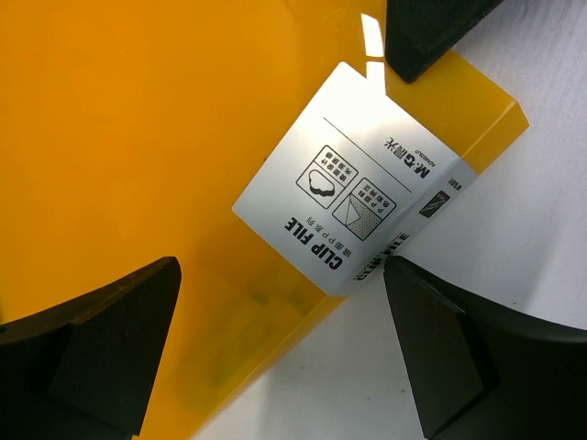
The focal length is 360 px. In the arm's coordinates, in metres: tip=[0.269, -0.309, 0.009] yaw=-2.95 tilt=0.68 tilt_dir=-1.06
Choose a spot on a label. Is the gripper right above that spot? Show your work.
Label: pixel (358, 176)
Spot straight below the gripper: (280, 259)
Offset right in the picture ≈ 0.032 m
Offset up in the picture ≈ 0.037 m
Picture right, in the arm's axes = (cos(yaw), sin(yaw)) = (cos(-2.95), sin(-2.95)) = (-0.982, -0.190)
Picture up, in the arm's axes = (-sin(yaw), cos(yaw)) = (0.190, -0.982)
Move = offset right * picture right + offset up * picture up = 0.032 * (-0.982, -0.190) + 0.037 * (0.190, -0.982) = (-0.024, -0.042) m
Target = tip + move = (0.269, -0.309) + (-0.024, -0.042) = (0.245, -0.351) m
Distance to move = sqrt((-0.024)^2 + (-0.042)^2) = 0.048 m
Lined up (within 0.02 m)? 0.048 >= 0.02, so no
